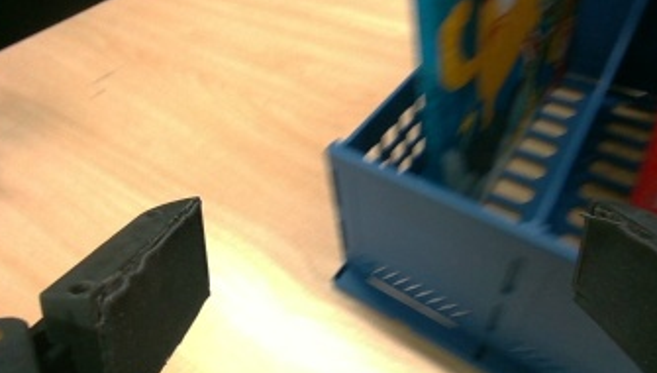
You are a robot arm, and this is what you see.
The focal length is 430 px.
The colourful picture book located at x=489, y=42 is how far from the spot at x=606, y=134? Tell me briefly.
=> roughly 16.9 centimetres
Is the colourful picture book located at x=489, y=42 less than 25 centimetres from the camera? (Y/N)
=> Y.
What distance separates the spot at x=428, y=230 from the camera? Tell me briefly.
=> Around 16.8 centimetres.
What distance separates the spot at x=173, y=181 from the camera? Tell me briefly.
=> Somewhere near 30.9 centimetres.
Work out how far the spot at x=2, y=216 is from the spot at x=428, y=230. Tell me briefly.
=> Somewhere around 29.5 centimetres.
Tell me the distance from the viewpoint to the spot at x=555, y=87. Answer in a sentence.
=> I'd estimate 32.5 centimetres.
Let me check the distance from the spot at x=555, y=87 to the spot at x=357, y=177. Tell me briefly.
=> Approximately 23.8 centimetres.
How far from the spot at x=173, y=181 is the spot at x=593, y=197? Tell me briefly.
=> ~28.0 centimetres
